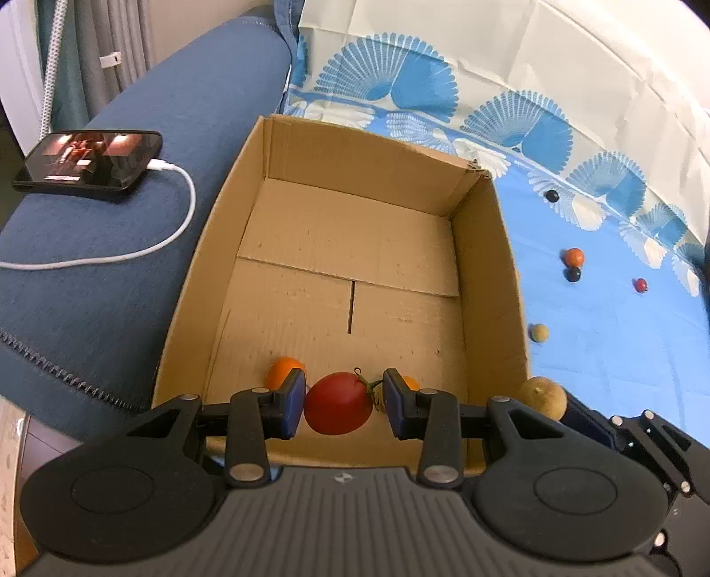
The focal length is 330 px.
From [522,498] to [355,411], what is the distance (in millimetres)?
88

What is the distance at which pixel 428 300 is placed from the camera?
0.38 meters

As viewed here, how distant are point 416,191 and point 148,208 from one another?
31.8 centimetres

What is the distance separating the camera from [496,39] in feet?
1.38

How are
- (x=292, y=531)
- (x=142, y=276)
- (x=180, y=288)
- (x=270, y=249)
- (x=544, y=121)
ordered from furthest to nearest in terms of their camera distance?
(x=544, y=121)
(x=270, y=249)
(x=180, y=288)
(x=142, y=276)
(x=292, y=531)

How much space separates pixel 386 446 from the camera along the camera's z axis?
0.959ft

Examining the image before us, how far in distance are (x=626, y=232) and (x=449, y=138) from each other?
535mm

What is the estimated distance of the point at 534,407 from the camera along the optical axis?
0.15 metres

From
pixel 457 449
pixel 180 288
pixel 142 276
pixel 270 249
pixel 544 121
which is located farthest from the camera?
pixel 544 121

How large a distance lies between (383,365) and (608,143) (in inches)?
28.63

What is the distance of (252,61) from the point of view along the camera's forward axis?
1.258ft

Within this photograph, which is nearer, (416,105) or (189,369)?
(189,369)

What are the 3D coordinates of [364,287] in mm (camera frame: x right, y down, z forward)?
(20, -10, 370)

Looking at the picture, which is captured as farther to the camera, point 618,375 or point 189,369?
point 618,375

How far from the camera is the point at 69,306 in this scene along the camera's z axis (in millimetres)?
172

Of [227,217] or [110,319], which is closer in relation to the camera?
[110,319]

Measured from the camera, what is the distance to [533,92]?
48.3cm

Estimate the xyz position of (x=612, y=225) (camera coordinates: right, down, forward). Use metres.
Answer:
(0.647, -0.173, 0.597)

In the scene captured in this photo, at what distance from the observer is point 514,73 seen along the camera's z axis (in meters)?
0.46

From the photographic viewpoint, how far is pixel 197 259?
233mm

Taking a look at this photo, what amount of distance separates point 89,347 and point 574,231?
0.76m

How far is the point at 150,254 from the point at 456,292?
12.95 inches

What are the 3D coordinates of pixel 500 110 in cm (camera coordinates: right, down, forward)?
(30.6, -36.9, 52.7)
